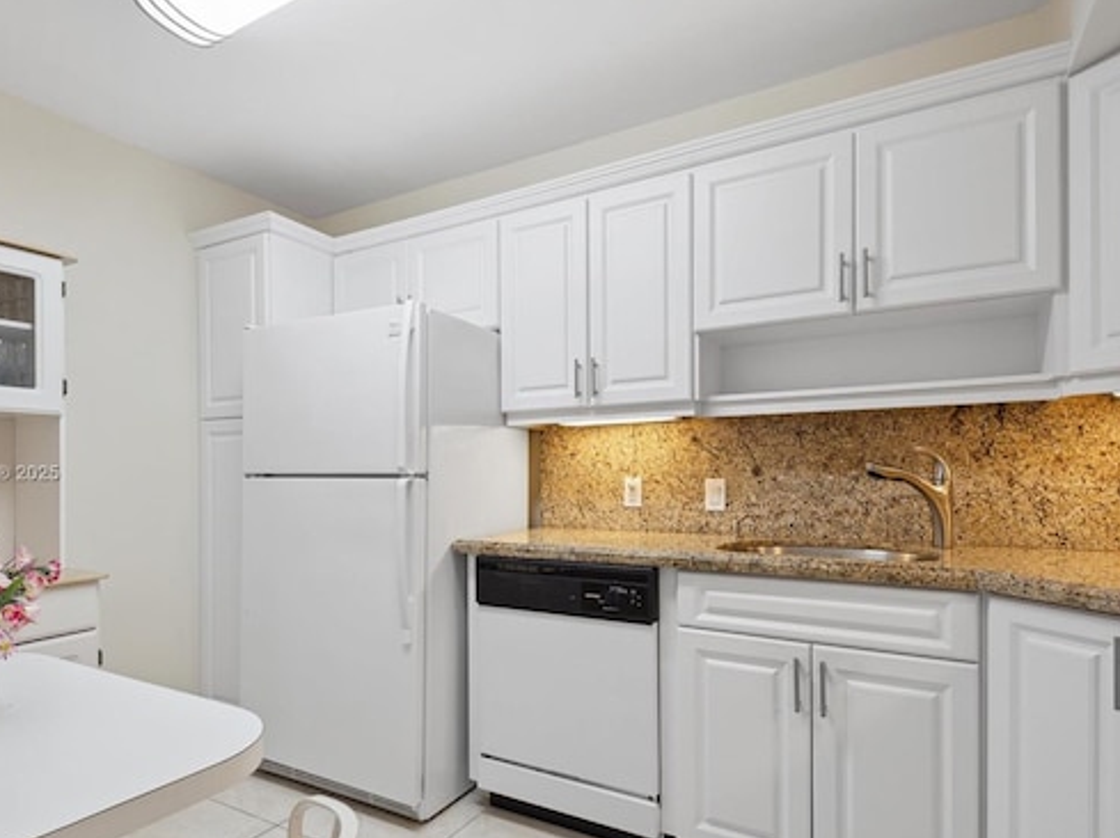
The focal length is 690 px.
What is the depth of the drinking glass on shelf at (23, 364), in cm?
238.7
